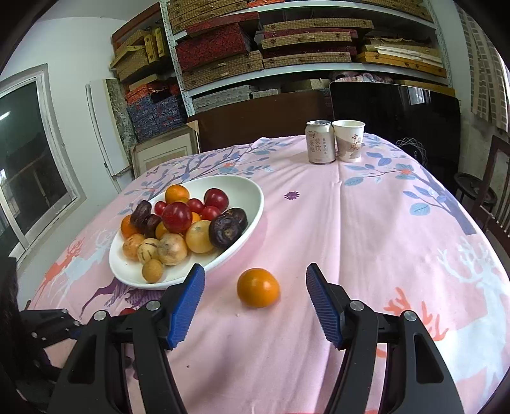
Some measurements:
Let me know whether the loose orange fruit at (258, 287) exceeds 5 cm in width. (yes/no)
No
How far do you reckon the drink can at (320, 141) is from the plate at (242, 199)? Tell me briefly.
Close to 21.4 cm.
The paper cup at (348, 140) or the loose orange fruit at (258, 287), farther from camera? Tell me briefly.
The paper cup lies farther out.
